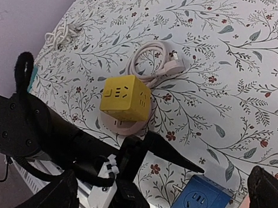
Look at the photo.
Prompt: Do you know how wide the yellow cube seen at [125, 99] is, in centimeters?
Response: 8.2 centimeters.

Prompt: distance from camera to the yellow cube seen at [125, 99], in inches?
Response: 11.7 inches.

